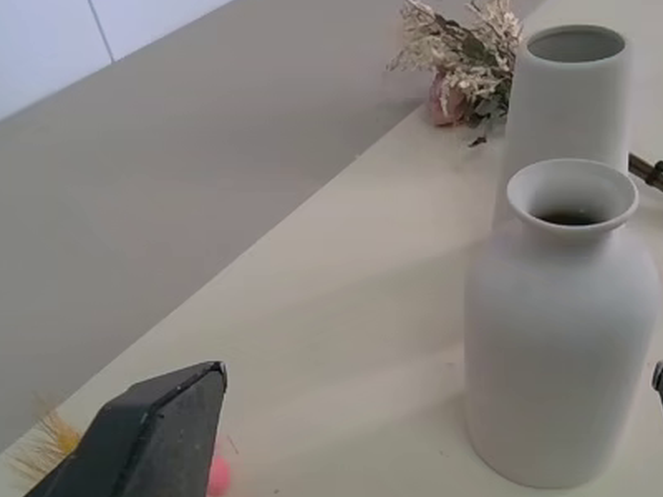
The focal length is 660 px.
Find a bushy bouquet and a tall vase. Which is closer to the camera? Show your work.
Bushy bouquet: at (463, 48), depth ~ 52.2 cm
Tall vase: at (572, 96), depth ~ 31.8 cm
Comparison: 31.8 < 52.2
Answer: tall vase
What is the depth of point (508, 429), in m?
0.28
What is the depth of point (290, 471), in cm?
33.3
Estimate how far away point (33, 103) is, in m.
0.72
